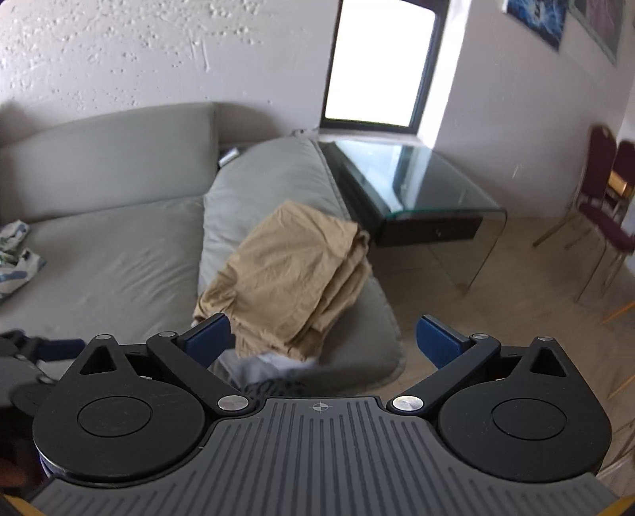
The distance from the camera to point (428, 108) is 110 centimetres.
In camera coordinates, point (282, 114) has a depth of 88 centimetres.
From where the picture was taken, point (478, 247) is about 93 centimetres away.
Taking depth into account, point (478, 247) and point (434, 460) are 104 centimetres apart.
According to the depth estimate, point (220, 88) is 75 centimetres from the camera.
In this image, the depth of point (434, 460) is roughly 4 centimetres.
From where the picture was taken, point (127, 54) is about 56 centimetres away.
